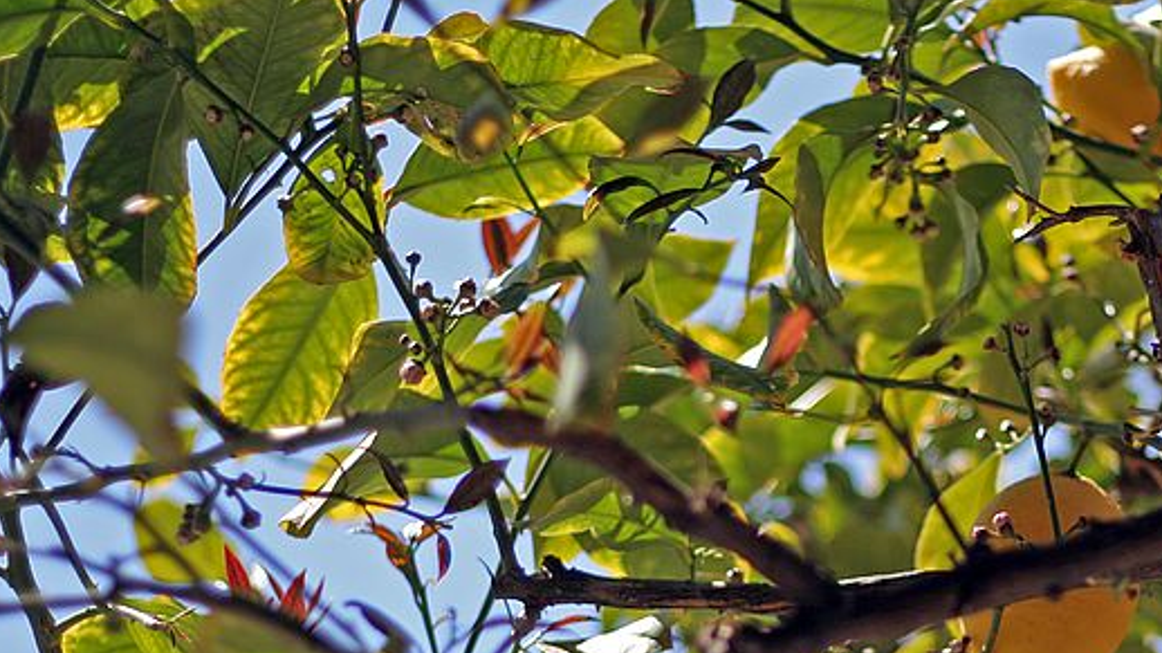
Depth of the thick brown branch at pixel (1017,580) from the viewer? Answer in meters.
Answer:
The thick brown branch at pixel (1017,580) sits 0.777 m from the camera.
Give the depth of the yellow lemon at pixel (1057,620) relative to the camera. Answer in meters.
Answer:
The yellow lemon at pixel (1057,620) sits 1.059 m from the camera.
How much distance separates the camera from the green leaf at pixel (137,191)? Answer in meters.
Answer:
The z-distance from the camera to the green leaf at pixel (137,191) is 1.015 m.
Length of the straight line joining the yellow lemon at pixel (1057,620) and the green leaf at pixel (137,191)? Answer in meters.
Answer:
The yellow lemon at pixel (1057,620) and the green leaf at pixel (137,191) sit about 0.354 m from each other.
